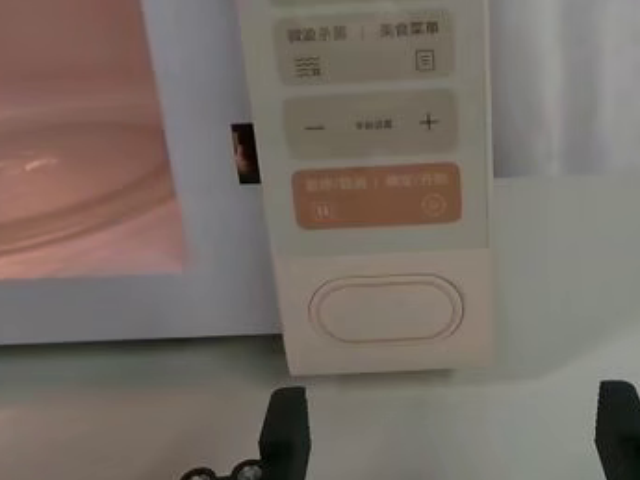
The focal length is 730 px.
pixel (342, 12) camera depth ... 22.7 cm
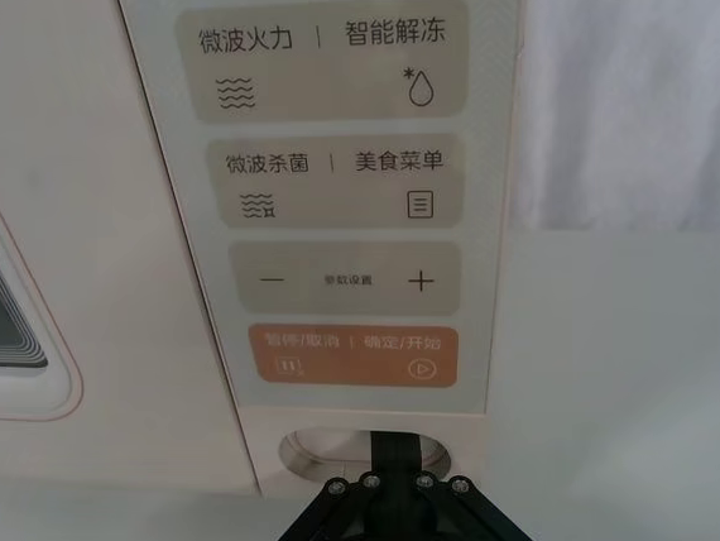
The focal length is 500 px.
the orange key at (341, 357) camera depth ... 14.1 cm
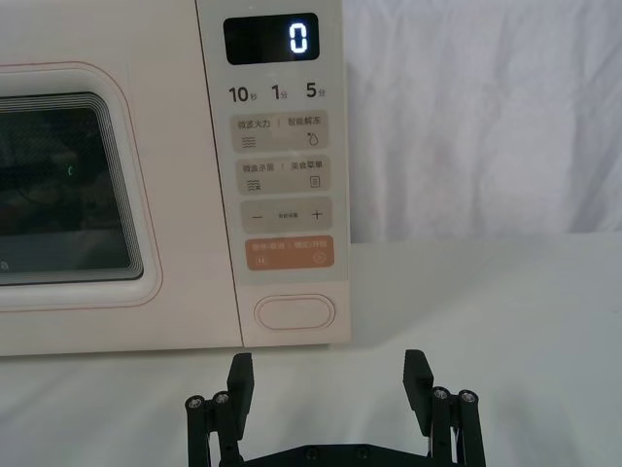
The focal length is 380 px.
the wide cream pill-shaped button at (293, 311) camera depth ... 27.1 cm
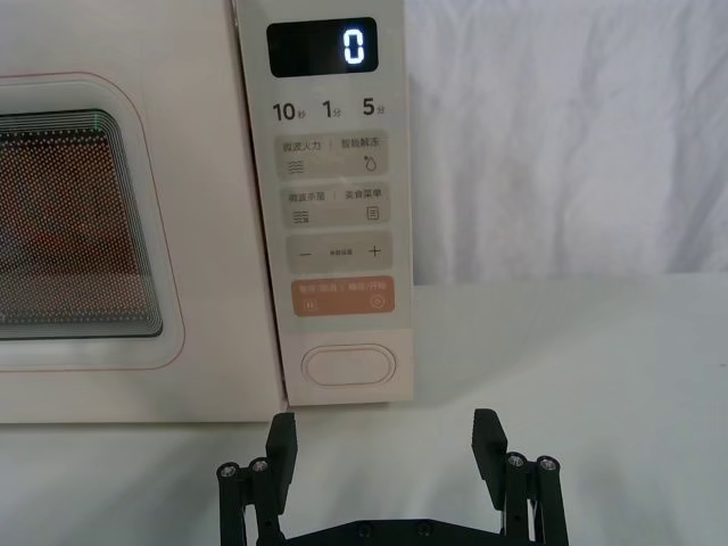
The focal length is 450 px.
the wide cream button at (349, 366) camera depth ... 27.3 cm
